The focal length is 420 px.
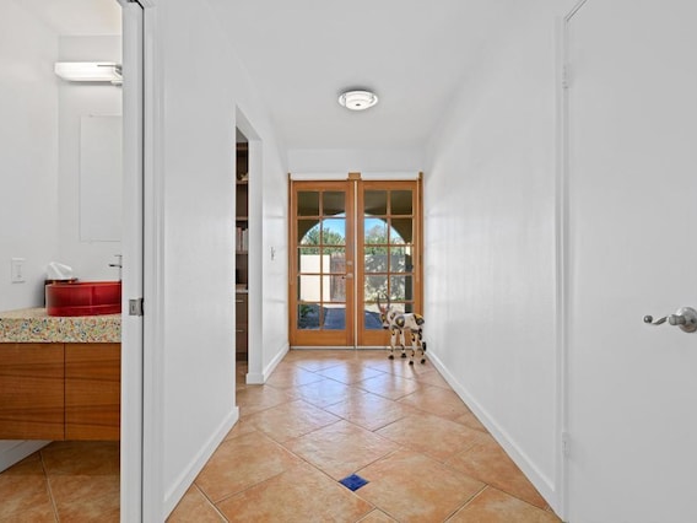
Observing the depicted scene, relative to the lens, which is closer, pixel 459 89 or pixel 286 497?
pixel 286 497

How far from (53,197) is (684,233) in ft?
10.0

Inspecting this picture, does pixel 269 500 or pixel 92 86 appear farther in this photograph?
pixel 92 86

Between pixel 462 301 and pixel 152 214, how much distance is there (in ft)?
8.16

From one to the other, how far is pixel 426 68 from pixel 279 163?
2036 millimetres

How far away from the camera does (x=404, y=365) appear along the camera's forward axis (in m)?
4.46

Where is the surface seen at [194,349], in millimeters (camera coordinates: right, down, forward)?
(-776, 442, 2134)

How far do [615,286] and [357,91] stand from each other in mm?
2655

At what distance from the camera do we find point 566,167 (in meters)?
1.74

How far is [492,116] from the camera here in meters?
2.65

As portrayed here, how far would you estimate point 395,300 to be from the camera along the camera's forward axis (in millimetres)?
5355

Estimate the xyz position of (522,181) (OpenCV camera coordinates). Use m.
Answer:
(0.89, -0.41, 2.18)

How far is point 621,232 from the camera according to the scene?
4.56 feet

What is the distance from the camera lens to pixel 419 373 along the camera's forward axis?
409 centimetres

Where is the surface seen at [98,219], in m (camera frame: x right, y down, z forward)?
(-1.57, -0.27, 2.66)

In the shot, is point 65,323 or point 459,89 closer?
point 65,323

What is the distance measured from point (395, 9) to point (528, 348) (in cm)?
197

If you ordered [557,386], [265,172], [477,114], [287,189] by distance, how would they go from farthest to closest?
1. [287,189]
2. [265,172]
3. [477,114]
4. [557,386]

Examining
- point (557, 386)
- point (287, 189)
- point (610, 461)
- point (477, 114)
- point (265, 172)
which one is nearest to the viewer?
point (610, 461)

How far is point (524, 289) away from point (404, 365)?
2.53 meters

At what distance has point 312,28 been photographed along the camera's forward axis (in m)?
2.60

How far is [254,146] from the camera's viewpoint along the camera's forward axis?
12.1ft

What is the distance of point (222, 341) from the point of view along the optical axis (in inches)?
104
